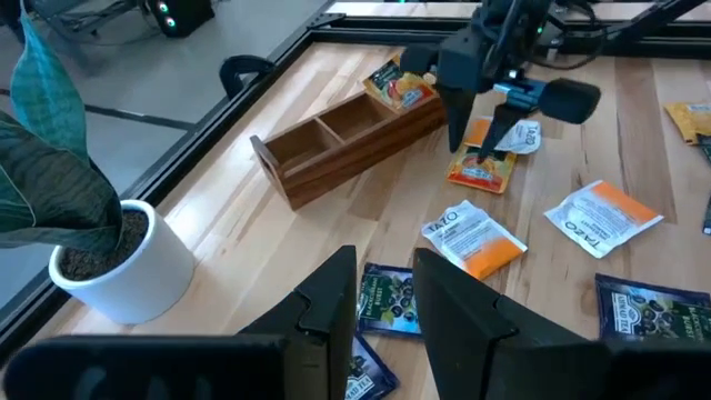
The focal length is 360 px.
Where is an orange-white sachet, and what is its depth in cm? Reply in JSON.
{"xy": [472, 240], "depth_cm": 34.3}
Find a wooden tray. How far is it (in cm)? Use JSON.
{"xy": [334, 145], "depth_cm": 41.0}
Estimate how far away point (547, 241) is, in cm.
33.3
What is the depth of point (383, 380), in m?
0.273
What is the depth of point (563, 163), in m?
0.395
